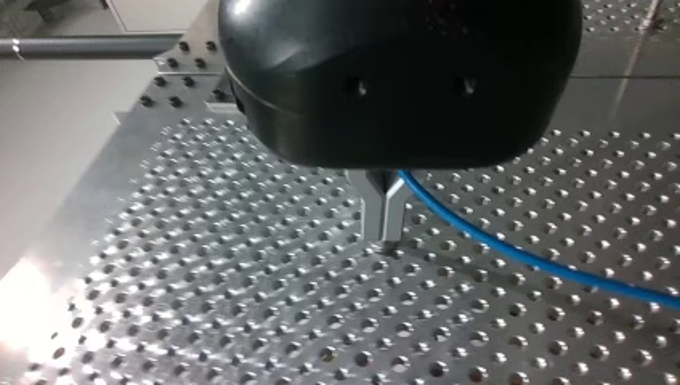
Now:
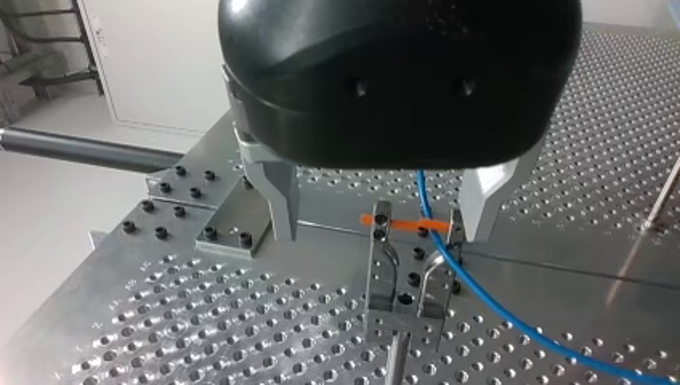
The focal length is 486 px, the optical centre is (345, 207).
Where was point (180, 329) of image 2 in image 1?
[204, 174]
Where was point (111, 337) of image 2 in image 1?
[146, 187]
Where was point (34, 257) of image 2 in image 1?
[81, 174]
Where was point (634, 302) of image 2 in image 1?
[625, 96]
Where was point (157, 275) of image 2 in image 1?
[178, 135]
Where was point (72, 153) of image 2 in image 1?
[83, 49]
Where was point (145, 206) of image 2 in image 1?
[157, 81]
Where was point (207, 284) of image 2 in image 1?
[222, 137]
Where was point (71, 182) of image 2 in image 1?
[97, 100]
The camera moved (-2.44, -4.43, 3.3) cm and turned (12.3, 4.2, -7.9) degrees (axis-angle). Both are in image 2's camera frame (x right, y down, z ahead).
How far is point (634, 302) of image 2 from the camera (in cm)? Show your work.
Same point in image 1: (625, 96)
Lens distortion: small
With the camera's turn undone = (625, 96) rotated by (-12.3, -4.2, 7.9) degrees = (580, 239)
Shift in y = 239 - 302 = -63 px
Pixels from centre = 239 - 207 = 32 px
Depth = (focal length × move down - pixels from centre × move ahead) / shift = (486 × (-4.43) - 32 × 3.3) / (-63) = (-2152.98 - 105.6) / (-63) = -2258.58 / (-63) = 35.9 cm
